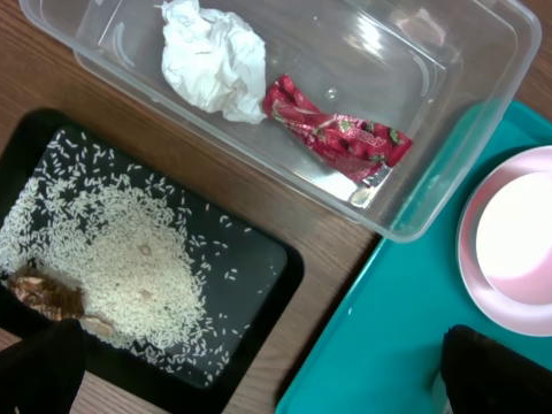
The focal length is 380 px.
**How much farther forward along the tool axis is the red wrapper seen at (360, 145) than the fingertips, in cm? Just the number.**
23

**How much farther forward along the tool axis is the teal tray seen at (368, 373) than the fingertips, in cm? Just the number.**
20

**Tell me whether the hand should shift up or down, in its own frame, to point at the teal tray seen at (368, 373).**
down

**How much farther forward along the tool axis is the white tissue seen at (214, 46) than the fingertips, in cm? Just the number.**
26

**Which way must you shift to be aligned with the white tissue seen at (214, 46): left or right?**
left

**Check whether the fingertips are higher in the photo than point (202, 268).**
No

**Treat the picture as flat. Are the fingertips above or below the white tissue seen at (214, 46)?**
Below

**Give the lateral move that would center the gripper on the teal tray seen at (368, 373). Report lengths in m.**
right by 0.10

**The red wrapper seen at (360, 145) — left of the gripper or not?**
No

